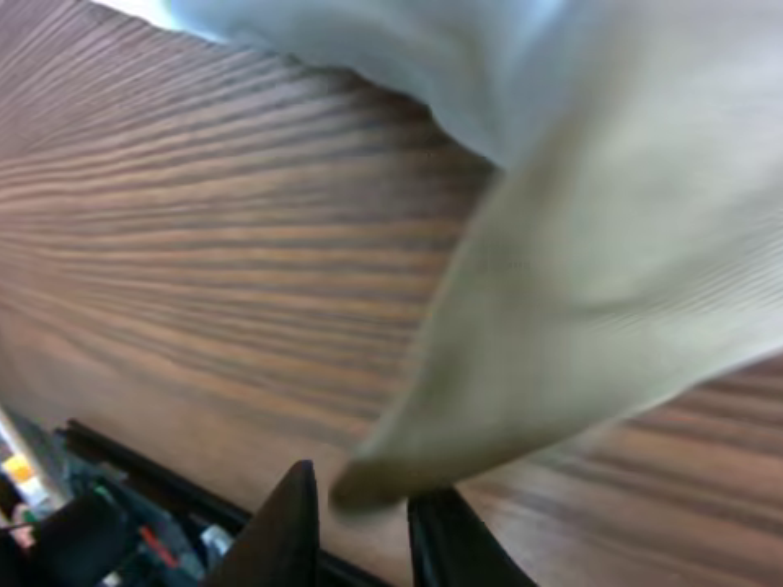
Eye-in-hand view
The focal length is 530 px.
> How far away is the white cloth at (682,243) from the hand's fingertips?
Around 7.2 cm
